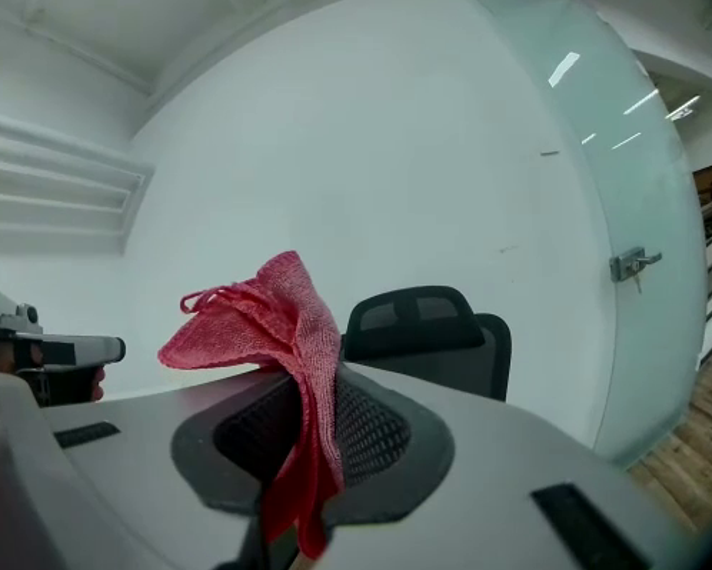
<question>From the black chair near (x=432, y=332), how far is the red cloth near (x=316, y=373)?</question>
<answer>0.530 m</answer>
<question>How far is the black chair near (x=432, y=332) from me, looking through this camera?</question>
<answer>0.570 m</answer>
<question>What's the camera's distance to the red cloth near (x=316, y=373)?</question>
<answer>0.095 m</answer>
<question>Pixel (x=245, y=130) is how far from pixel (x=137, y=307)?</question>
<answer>1.321 m</answer>
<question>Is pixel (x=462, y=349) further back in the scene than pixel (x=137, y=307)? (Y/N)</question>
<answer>N</answer>
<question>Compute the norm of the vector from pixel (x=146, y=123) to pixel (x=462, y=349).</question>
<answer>2.328 m</answer>
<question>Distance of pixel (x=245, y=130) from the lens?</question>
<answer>0.738 m</answer>
